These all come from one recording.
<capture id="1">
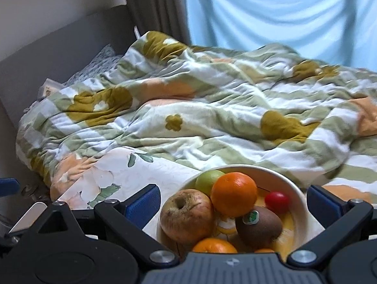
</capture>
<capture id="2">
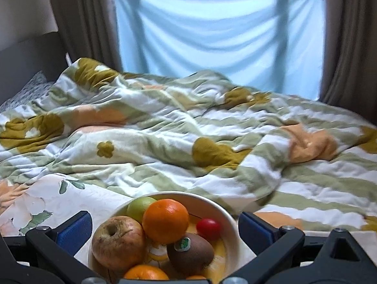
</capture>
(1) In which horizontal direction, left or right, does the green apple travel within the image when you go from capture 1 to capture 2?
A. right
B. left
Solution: B.
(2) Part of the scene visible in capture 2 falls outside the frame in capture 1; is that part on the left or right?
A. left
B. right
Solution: B.
